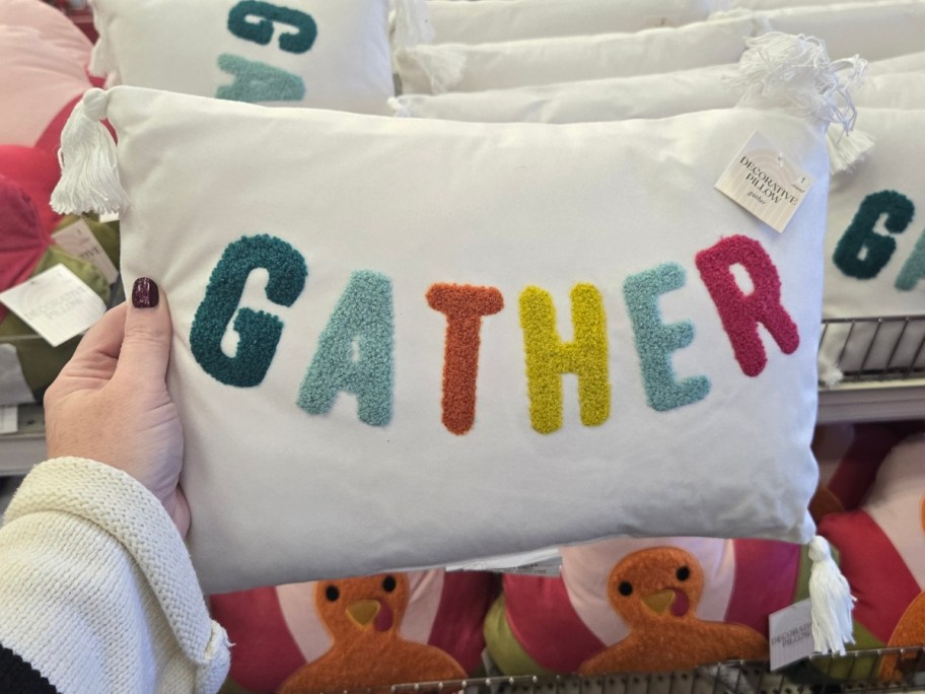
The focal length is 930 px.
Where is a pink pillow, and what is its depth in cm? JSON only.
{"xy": [650, 605], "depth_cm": 62.0}
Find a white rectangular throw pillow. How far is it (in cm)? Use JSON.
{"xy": [469, 325], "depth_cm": 45.1}
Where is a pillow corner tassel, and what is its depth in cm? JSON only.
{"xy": [806, 88], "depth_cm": 47.4}
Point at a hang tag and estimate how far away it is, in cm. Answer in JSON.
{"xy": [765, 183], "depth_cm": 46.7}
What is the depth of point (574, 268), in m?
0.456
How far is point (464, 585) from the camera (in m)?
0.652
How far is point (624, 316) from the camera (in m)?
0.456
